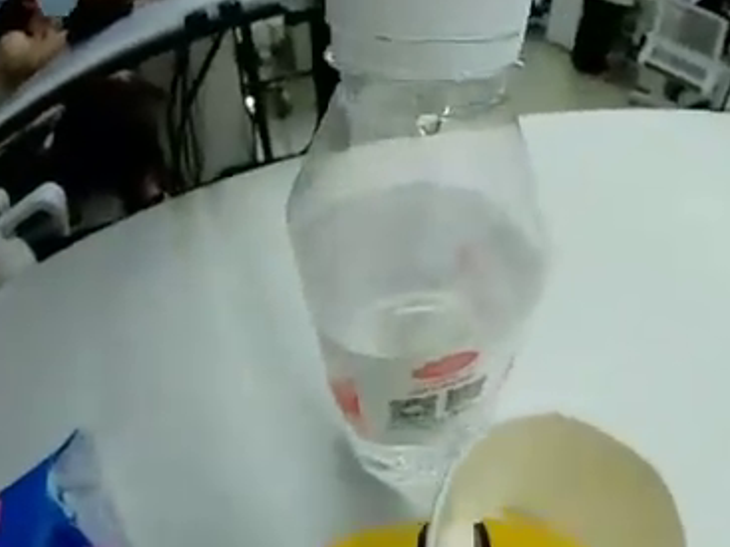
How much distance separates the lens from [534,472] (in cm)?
9.6

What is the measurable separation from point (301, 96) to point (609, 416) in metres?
2.310

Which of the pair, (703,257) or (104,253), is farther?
(104,253)

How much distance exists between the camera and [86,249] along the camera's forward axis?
0.994ft

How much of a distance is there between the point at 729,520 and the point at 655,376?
92 millimetres

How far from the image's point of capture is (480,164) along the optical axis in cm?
6.4

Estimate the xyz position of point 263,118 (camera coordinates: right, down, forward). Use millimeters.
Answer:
(-373, -550, 1407)

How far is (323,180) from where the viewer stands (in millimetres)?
80

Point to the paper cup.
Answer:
[567, 526]

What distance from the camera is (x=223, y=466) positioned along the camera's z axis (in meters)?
0.174

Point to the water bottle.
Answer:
[418,253]

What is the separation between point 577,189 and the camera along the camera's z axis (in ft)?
1.003

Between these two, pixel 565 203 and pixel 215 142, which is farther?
pixel 215 142

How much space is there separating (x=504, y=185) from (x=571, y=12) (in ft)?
11.839

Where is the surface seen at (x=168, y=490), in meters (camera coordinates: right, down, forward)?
(-0.098, 0.097, 0.166)

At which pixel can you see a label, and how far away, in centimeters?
(434, 392), 9.1 centimeters

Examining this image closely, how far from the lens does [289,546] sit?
0.147 meters

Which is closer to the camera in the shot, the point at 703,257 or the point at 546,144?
the point at 703,257

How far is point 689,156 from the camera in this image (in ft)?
1.186

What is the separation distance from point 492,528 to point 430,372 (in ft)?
0.144
